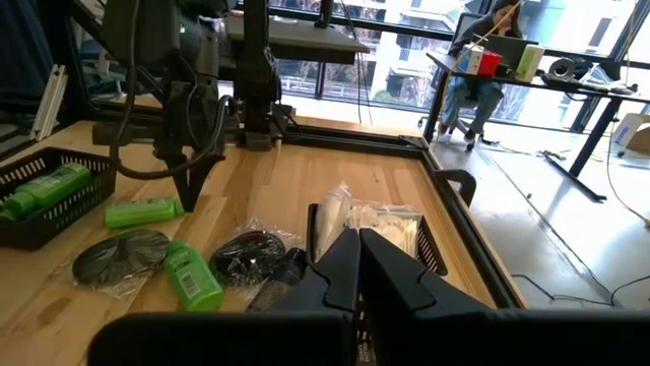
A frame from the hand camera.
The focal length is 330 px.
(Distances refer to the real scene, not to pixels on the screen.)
As the crow flies, pixel (535, 247) to pixel (83, 253) is 7.1 feet.
Pixel (47, 348) lies at roughly 0.9 feet from the camera.
The estimated depth of pixel (329, 74) from the camera is 11.4 feet.
The camera depth at pixel (535, 247) is 6.3 feet.
